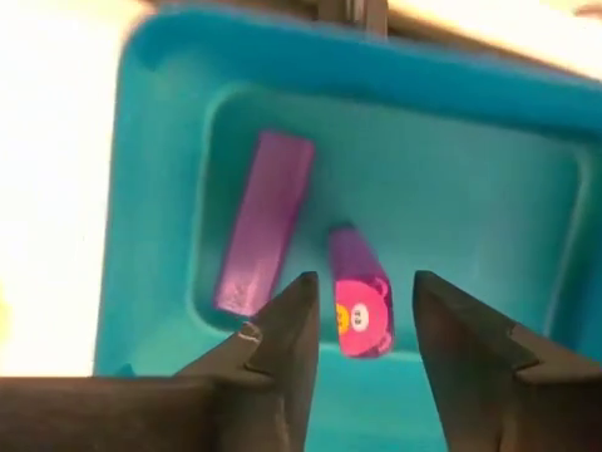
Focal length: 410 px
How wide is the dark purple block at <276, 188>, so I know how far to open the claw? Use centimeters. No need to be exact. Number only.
2

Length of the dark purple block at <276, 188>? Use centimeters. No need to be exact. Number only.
8

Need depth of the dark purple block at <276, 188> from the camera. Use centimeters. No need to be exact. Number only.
16

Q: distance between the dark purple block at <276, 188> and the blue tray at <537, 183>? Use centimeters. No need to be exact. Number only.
12

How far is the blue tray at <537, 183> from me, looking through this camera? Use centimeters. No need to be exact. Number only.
18

